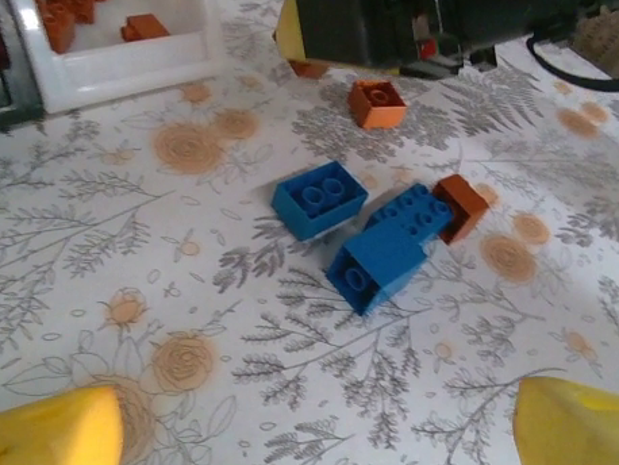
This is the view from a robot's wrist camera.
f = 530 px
> In the photo, is the small blue plastic brick seen at [322, 198] further right or further left than the orange-brown brick seen at [469, 207]?
Left
> Is the small blue plastic brick seen at [322, 198] too wide for gripper fingers that max out at 2 in? (Y/N)
N
